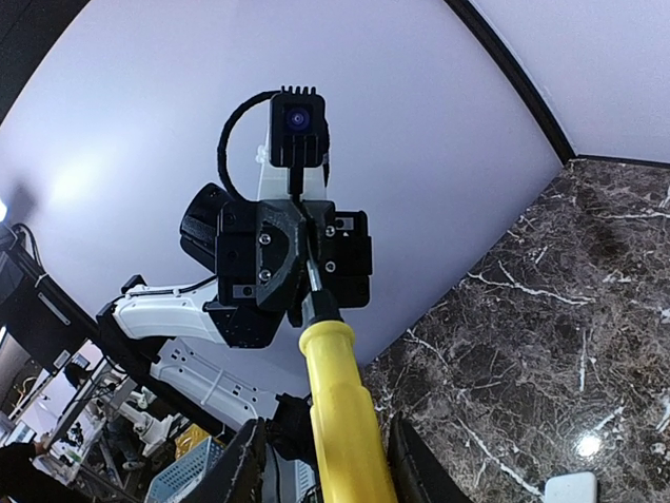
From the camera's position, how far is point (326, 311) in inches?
4.90

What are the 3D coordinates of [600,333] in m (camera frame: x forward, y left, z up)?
(0.356, -0.330, -0.101)

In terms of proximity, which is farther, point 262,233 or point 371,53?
point 371,53

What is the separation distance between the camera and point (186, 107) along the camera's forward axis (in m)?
0.579

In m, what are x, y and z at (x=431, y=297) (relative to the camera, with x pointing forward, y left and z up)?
(0.719, -0.197, -0.095)

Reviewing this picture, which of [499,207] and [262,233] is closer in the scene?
[262,233]

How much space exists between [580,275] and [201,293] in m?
0.508

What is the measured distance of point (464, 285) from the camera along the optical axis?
2.144 feet

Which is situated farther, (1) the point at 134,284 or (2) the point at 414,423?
(2) the point at 414,423

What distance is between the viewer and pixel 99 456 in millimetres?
2498

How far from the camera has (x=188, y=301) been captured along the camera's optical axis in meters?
0.370

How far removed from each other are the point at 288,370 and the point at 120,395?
477 millimetres

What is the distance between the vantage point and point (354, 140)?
25.08 inches

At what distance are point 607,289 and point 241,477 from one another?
1.656 ft

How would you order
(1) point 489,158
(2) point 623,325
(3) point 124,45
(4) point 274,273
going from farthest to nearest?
(1) point 489,158 → (3) point 124,45 → (2) point 623,325 → (4) point 274,273

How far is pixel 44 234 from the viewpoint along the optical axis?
586mm

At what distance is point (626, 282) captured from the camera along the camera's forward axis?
0.369 metres

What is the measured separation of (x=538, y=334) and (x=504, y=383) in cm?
8.3

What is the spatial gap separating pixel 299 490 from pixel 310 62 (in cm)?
75.9

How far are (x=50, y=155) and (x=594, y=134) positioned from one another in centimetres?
108.9

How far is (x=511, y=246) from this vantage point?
2.041 ft

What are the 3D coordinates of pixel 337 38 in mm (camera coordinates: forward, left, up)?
(585, -7, 390)

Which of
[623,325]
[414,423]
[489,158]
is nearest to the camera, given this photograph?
[623,325]
